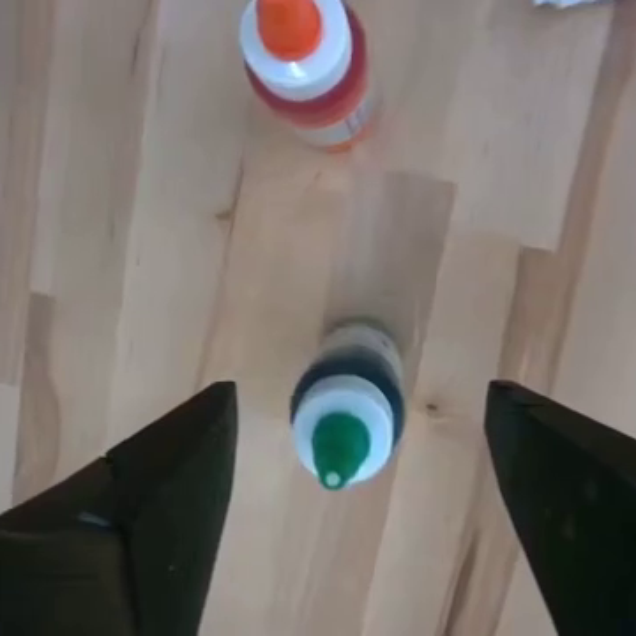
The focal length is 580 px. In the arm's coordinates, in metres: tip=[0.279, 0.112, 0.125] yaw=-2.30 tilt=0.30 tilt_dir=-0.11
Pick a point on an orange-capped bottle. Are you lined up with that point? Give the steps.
Orange-capped bottle: at (310, 64)
Where the gripper would land: (400, 321)
Error right in the image ≈ -0.019 m
Error up in the image ≈ 0.075 m
Image right, in the arm's axes = (cos(yaw), sin(yaw)) = (cos(-2.30), sin(-2.30)) = (-0.666, -0.746)
Image up, in the arm's axes = (-sin(yaw), cos(yaw)) = (0.746, -0.666)
Move = error right × image right + error up × image up = -0.019 × (-0.666, -0.746) + 0.075 × (0.746, -0.666) = (0.069, -0.036) m
New position = tip + move = (0.279, 0.112) + (0.069, -0.036) = (0.348, 0.076) m
Length of the move = √(0.069² + (-0.036)²) = 0.078 m
Lined up (within 0.02 m)? 0.078 ≥ 0.02, so no
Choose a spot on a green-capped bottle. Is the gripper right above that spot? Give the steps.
Green-capped bottle: at (347, 421)
Where the gripper would land: (400, 321)
Error right in the image ≈ -0.010 m
Error up in the image ≈ -0.013 m
Image right, in the arm's axes = (cos(yaw), sin(yaw)) = (cos(-2.30), sin(-2.30)) = (-0.666, -0.746)
Image up, in the arm's axes = (-sin(yaw), cos(yaw)) = (0.746, -0.666)
Move = error right × image right + error up × image up = -0.010 × (-0.666, -0.746) + (-0.013) × (0.746, -0.666) = (-0.003, 0.016) m
New position = tip + move = (0.279, 0.112) + (-0.003, 0.016) = (0.276, 0.128) m
Length of the move = √((-0.003)² + 0.016²) = 0.016 m
Lined up (within 0.02 m)? 0.016 < 0.02, so yes
